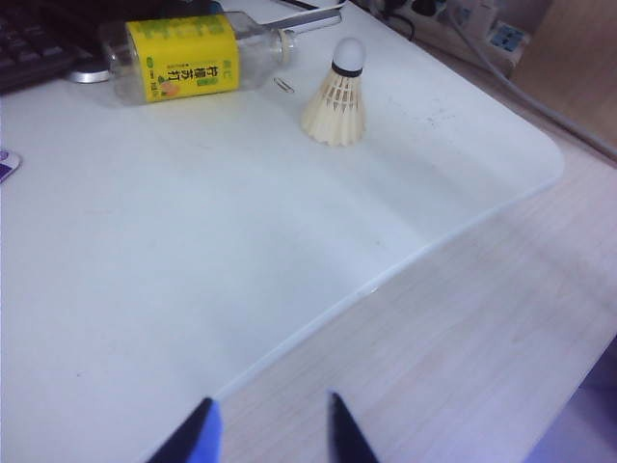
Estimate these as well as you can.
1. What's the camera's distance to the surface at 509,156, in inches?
Maybe 17.0 inches.
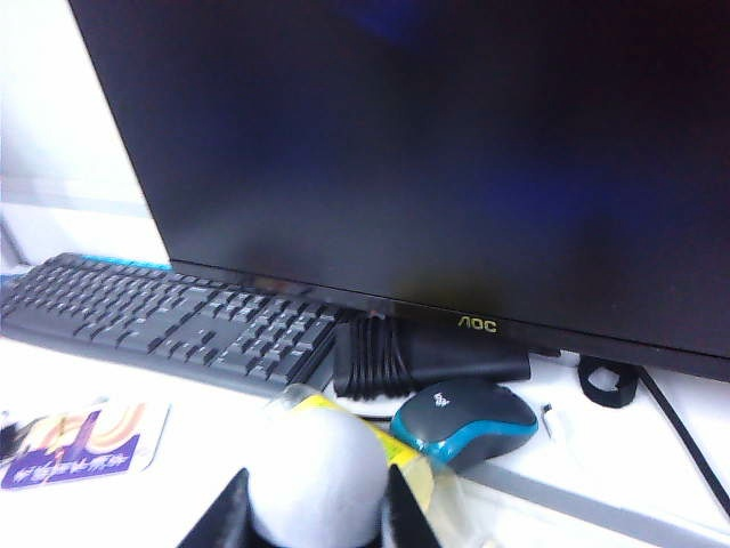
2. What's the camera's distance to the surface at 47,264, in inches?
Maybe 25.5 inches.
